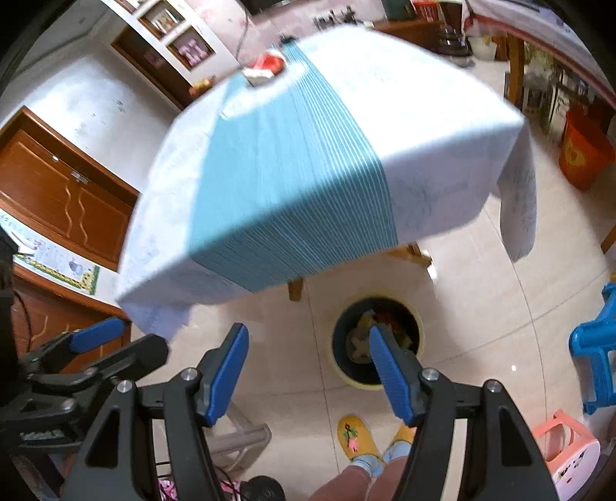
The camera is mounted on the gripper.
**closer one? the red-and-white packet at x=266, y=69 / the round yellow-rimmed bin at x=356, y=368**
red-and-white packet

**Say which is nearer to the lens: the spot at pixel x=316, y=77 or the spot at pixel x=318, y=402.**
spot at pixel x=316, y=77

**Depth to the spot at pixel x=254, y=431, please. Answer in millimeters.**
693

